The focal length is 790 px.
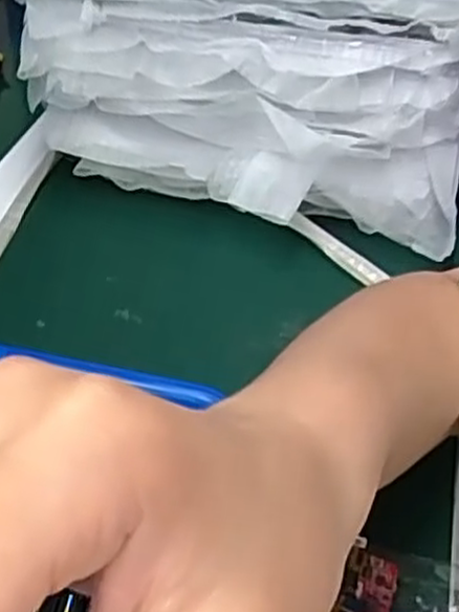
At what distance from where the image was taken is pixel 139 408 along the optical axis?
0.403 feet

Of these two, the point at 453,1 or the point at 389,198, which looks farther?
the point at 389,198

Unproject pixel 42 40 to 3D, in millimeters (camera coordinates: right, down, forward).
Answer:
(-117, -166, 486)

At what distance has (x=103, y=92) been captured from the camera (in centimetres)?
49.3

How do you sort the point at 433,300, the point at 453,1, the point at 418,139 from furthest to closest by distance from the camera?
the point at 418,139 > the point at 453,1 > the point at 433,300

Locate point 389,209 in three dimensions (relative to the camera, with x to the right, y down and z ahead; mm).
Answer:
(97, -59, 480)

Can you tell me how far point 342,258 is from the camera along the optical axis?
47.8 centimetres

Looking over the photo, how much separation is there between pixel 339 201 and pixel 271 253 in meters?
0.052

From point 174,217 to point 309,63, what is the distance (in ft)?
0.439

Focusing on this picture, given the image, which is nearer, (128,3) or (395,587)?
(395,587)

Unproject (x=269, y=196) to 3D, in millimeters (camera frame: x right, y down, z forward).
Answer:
(25, -68, 491)

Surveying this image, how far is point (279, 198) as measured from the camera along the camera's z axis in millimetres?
489

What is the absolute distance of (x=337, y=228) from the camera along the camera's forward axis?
49.0cm

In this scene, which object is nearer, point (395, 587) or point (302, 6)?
point (395, 587)

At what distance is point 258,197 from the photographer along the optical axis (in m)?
0.491

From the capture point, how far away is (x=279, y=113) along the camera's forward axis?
466 mm

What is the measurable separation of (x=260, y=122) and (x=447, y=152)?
0.369 feet

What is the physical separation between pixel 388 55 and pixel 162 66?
13.2 cm

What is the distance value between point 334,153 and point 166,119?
0.109 meters

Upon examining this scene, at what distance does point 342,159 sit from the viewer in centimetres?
47.0

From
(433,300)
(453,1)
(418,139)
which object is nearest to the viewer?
(433,300)

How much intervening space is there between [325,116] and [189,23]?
0.098 meters

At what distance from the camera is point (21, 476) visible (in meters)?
0.107
